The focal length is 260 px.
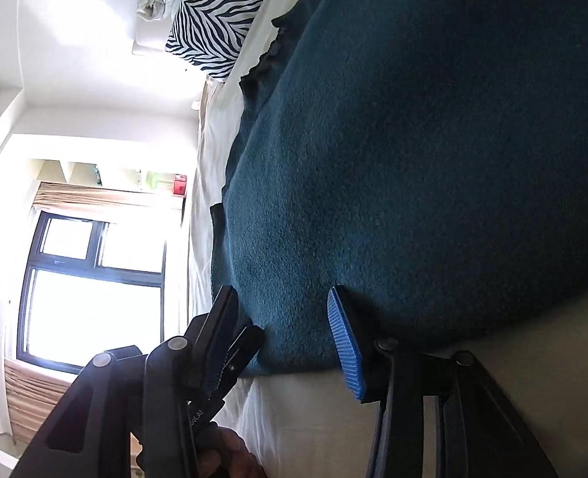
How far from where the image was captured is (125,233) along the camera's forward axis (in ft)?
8.08

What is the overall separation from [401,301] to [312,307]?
0.209 feet

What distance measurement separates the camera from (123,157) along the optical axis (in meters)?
1.91

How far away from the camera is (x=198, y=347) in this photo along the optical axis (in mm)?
77

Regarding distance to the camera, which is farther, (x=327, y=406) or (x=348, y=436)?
(x=327, y=406)

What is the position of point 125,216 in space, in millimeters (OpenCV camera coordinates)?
(-1770, -217, 2380)

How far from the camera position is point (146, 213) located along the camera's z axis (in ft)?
8.09

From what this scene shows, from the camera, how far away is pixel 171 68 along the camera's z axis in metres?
1.61

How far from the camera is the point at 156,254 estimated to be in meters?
2.56

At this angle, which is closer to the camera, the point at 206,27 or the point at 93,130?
the point at 206,27

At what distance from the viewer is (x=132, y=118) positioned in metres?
1.85

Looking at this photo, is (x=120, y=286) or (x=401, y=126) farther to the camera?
(x=120, y=286)

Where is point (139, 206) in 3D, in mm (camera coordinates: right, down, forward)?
(-1618, -323, 2417)

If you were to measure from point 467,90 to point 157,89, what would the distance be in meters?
2.41

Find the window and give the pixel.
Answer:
[93,287]

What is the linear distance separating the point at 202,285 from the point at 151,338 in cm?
219.7

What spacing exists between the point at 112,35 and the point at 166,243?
6.978 feet

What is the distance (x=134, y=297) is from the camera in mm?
2285
